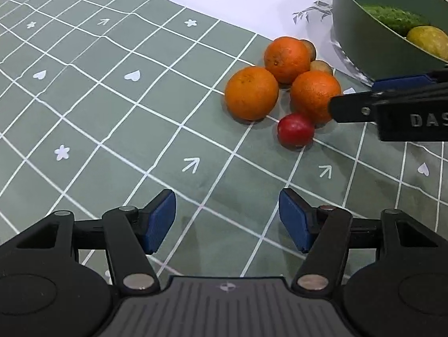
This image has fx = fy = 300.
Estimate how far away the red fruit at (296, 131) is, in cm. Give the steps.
Physical size ≈ 2.7 cm
Endpoints: (296, 113), (296, 147)
Size in pixels = 147 − 113 = 34 px
Depth = focal length × physical size / size in pixels = 300 × 2.7 / 34 = 23.8 cm
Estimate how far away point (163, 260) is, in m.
0.179
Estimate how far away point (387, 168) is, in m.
0.235
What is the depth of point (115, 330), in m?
0.044
